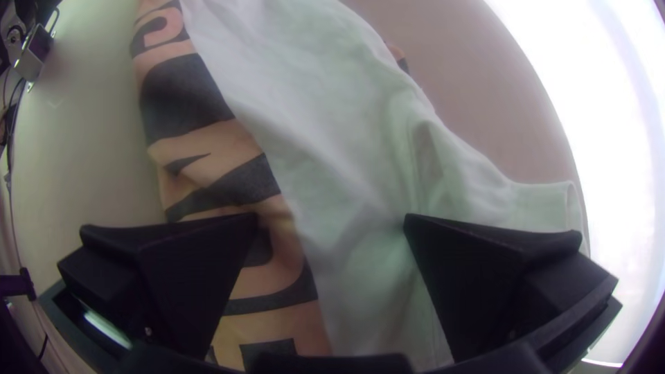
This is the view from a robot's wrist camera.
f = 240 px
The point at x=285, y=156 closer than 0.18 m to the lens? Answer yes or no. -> Yes
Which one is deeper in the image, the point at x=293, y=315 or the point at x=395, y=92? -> The point at x=395, y=92
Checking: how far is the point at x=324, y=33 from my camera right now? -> Approx. 0.125 m
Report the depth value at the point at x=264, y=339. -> Approx. 0.082 m
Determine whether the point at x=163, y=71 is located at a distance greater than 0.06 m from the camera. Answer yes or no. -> Yes
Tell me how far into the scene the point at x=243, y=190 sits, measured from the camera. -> Approx. 0.094 m
